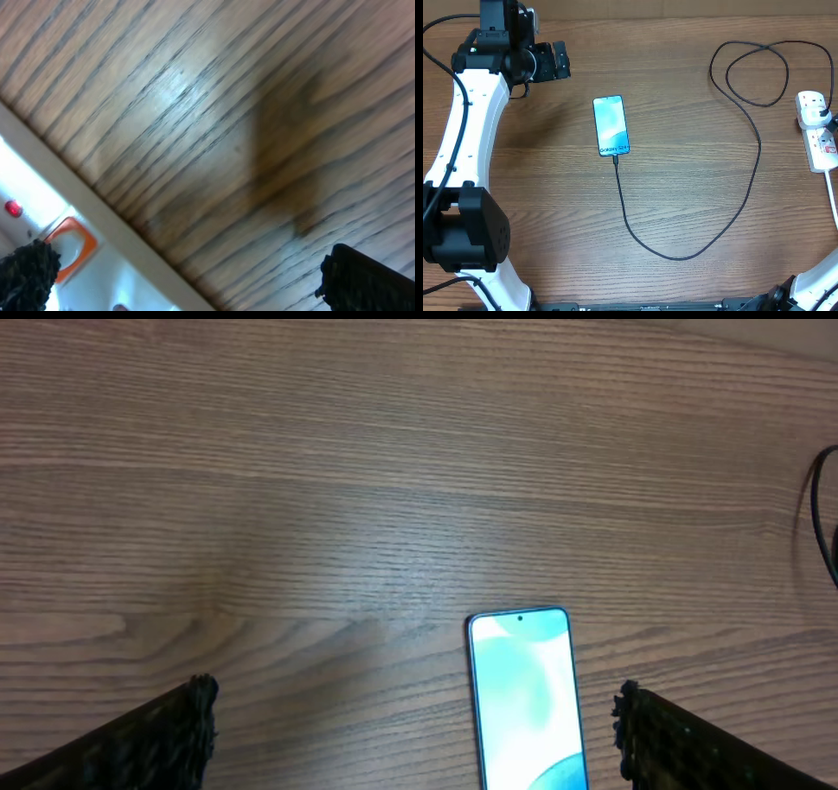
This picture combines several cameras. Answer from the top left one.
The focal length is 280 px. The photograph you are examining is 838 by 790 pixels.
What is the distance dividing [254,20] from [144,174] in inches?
2.79

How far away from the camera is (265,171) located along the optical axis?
109 millimetres

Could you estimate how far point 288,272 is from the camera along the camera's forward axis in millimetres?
116

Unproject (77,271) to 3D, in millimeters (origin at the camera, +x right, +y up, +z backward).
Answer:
(-47, -42, -99)

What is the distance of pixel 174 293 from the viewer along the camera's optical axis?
0.108m

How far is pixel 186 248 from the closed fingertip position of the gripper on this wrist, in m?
0.025

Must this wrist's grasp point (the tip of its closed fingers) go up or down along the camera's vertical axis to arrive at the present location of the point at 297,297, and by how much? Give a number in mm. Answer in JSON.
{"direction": "down", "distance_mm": 25}

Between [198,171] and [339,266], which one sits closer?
[339,266]

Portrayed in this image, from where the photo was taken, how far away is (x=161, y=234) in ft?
0.390

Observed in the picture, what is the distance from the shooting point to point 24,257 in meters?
0.077

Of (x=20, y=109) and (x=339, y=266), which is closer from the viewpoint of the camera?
(x=339, y=266)

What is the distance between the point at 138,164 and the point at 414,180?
0.103 m

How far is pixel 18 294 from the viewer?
75mm

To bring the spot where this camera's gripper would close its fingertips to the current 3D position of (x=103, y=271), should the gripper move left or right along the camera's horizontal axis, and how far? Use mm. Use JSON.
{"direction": "left", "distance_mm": 33}

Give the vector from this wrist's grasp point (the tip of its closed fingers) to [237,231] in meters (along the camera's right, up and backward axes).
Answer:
(0.017, 0.003, -0.020)

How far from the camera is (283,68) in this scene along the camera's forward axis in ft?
0.331

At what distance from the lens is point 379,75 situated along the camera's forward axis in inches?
3.86

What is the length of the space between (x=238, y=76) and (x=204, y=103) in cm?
1.6

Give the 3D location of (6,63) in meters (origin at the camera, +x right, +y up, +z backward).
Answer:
(-0.083, 0.038, -0.110)

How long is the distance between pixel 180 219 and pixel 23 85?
8.5 centimetres

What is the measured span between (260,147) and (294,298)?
6.6 cm

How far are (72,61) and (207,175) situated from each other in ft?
0.230

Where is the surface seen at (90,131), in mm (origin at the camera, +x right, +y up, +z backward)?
(-48, 10, -113)

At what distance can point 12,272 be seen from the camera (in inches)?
2.80
